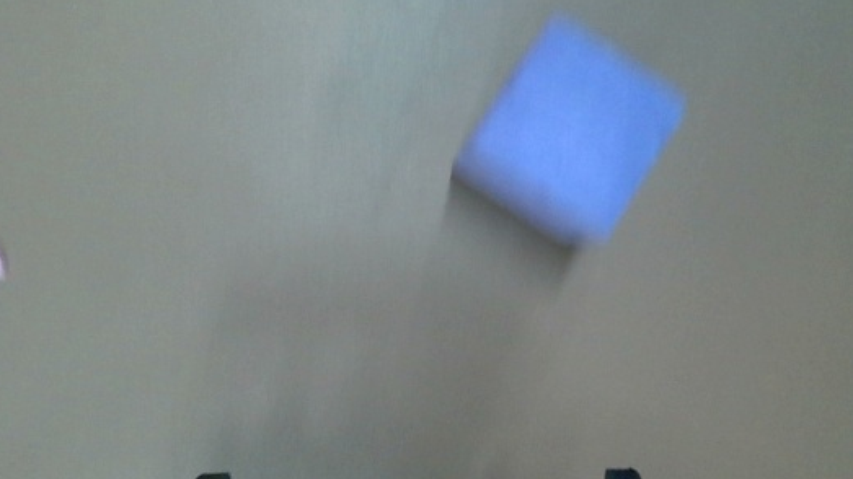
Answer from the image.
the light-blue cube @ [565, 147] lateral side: Right
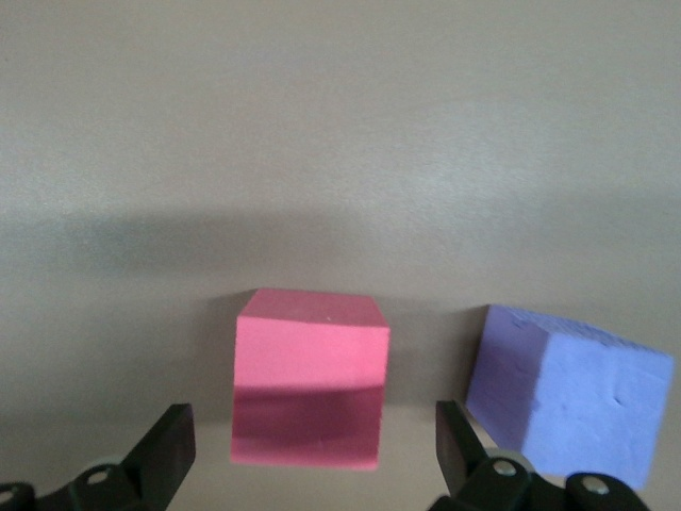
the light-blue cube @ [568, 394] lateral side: Right
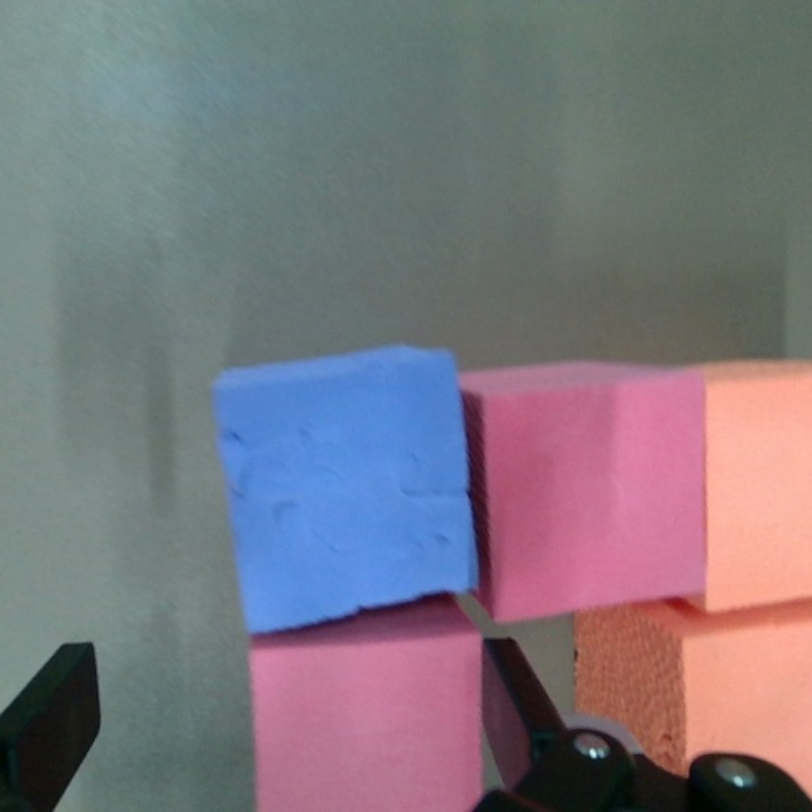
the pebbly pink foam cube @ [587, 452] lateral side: Right
